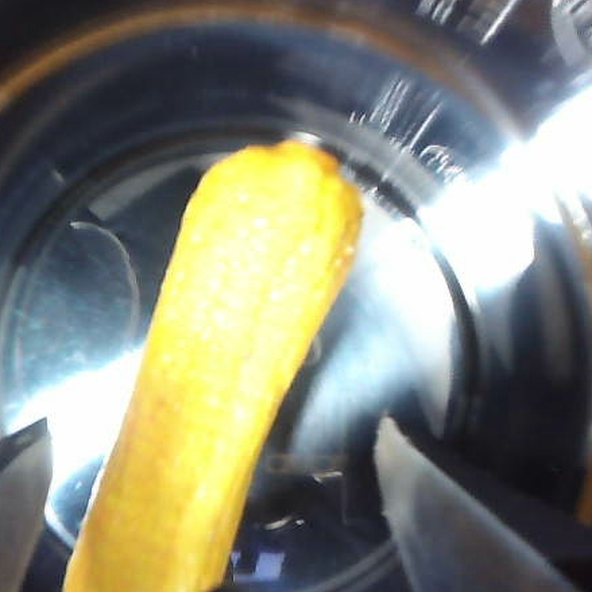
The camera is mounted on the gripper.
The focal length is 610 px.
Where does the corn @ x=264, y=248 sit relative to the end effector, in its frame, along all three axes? About 0.010 m right, 0.041 m up and 0.003 m forward.
